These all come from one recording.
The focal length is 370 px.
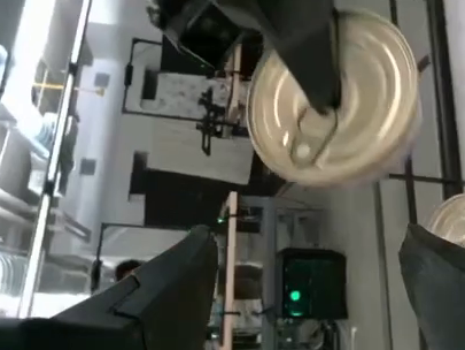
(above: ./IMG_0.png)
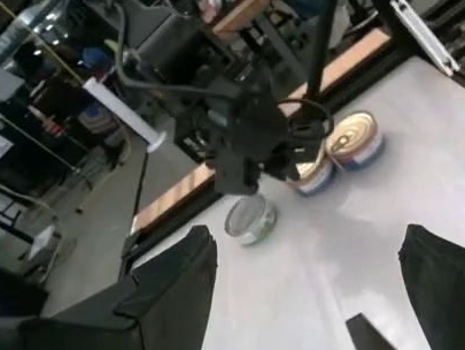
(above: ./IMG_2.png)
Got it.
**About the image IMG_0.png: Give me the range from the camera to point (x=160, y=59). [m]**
approx. 4.16 m

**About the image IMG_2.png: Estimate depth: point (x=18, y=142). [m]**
approx. 4.53 m

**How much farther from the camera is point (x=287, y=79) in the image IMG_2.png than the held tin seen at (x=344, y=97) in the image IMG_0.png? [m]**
2.37 m

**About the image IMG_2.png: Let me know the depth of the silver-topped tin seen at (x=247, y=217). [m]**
approx. 0.61 m

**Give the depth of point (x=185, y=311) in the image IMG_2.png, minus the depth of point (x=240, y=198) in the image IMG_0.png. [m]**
-2.95 m

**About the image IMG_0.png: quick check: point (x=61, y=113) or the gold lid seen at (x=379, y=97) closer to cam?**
the gold lid seen at (x=379, y=97)

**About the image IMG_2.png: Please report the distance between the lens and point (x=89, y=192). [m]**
approx. 4.79 m

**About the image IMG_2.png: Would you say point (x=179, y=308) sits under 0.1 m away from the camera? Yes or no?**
yes

